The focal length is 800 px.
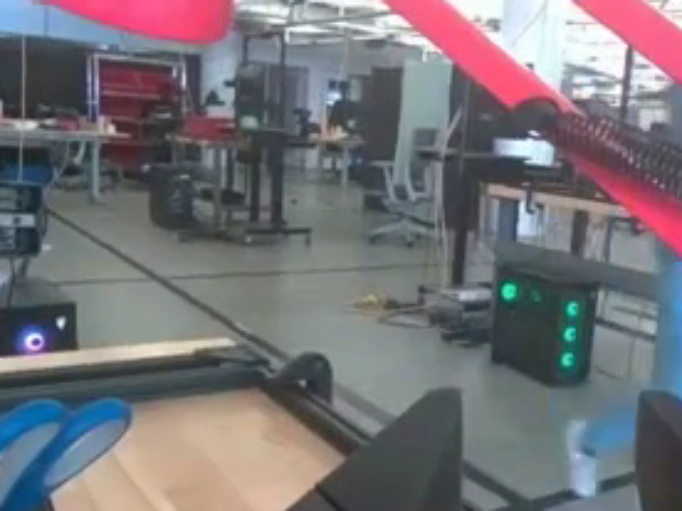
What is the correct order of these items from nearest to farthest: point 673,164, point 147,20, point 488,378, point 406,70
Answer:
1. point 673,164
2. point 147,20
3. point 488,378
4. point 406,70

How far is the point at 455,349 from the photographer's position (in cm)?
455.9

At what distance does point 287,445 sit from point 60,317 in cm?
272.1

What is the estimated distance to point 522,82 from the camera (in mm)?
224

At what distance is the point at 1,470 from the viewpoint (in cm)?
32.4

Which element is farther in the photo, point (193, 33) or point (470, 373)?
point (470, 373)

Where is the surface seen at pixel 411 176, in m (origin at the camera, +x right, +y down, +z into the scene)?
(0.494, -0.529, 5.439)

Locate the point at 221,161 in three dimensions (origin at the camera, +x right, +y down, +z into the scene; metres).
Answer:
(-0.772, -0.622, 5.635)

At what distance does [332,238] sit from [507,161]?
145.3 cm

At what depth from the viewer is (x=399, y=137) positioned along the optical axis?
17.817ft

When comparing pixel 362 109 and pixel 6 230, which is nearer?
pixel 6 230

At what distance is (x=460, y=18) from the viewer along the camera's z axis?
0.777ft

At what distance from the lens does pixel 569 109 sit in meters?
0.22

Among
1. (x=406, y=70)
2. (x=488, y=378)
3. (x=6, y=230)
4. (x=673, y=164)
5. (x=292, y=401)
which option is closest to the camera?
(x=673, y=164)

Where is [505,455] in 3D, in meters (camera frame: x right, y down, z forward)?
(0.655, 0.797, 3.076)

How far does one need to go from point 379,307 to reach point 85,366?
4.24m

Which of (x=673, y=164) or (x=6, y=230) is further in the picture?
(x=6, y=230)

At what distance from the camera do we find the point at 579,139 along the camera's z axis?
21.4 centimetres

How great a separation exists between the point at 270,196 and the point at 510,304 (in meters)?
2.15

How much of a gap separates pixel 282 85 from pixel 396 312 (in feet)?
5.68

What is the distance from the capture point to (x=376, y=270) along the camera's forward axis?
551.8cm

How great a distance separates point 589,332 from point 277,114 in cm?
267.1

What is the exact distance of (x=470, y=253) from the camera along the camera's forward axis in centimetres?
530.2
